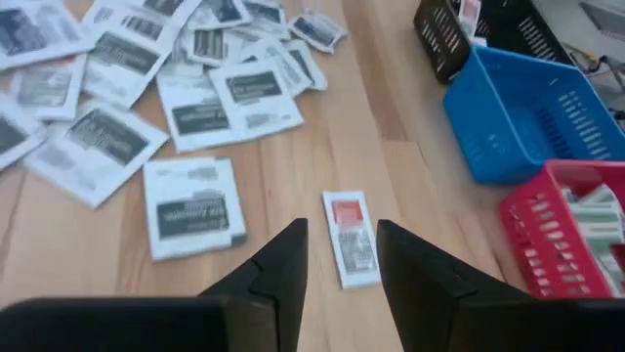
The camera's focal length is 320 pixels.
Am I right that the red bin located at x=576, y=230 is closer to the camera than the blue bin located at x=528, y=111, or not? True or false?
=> True
